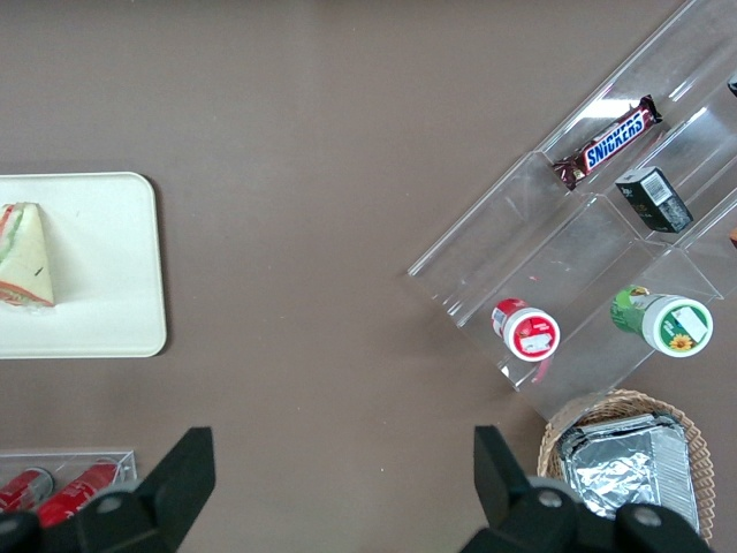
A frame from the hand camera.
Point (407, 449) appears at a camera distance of sixty-five centimetres.
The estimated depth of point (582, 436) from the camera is fifty-five centimetres.
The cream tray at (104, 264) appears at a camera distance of sixty-two centimetres.
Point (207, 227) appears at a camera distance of sixty-one centimetres.
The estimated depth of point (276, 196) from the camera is sixty centimetres.
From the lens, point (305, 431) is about sixty-five centimetres away.
